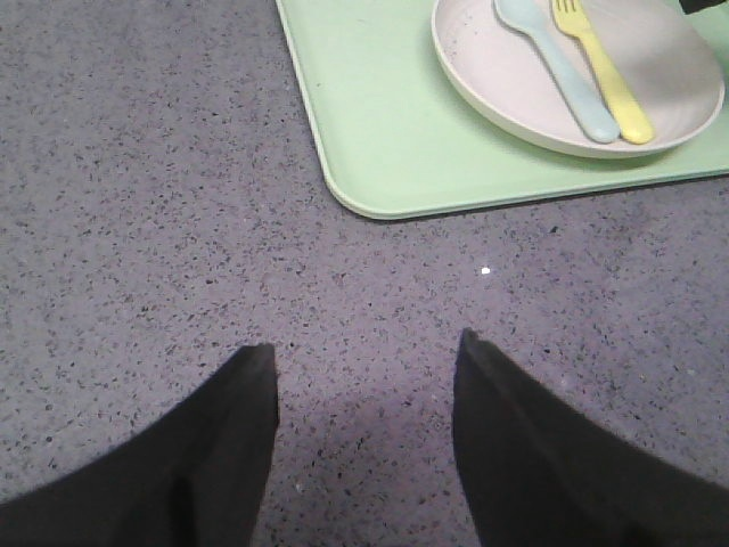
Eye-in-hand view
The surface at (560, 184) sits 0.338 meters from the camera.
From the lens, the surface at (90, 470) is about 0.071 meters away.
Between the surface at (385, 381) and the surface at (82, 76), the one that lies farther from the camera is the surface at (82, 76).
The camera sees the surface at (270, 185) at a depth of 0.316 meters.
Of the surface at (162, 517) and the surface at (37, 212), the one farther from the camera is the surface at (37, 212).
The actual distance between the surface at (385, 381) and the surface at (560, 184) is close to 0.167 meters.
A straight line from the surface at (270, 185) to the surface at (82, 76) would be 0.141 meters long.
